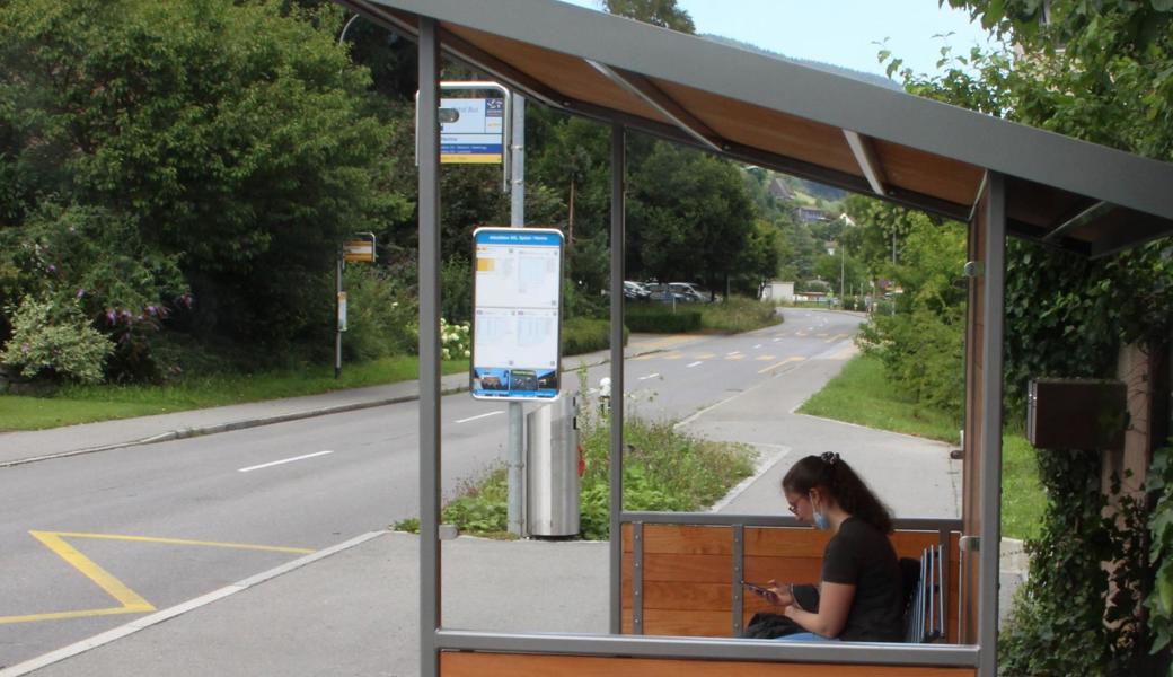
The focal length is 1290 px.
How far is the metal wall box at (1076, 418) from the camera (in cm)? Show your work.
Edges: (1026, 416), (1125, 415)
True span ≈ 38.8 cm
Span in the image = √((1125 - 1026)² + (416 - 415)²) = 99 px
Distance = focal length × true span / span in the image = 1290 × 38.8 / 99 = 505.6 cm
